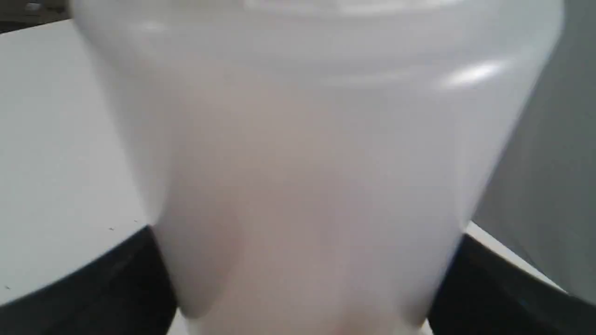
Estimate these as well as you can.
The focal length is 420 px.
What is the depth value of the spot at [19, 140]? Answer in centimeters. Looks like 50.5 cm.
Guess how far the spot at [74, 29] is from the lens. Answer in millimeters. I'd estimate 713 mm.
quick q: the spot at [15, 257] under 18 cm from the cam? no
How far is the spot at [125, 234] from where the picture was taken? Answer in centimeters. The spot at [125, 234] sits about 42.9 cm away.
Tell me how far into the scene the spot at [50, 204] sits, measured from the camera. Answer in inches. It's roughly 17.4 in from the lens.
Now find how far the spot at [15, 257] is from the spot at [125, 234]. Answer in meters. Best guess: 0.095 m.
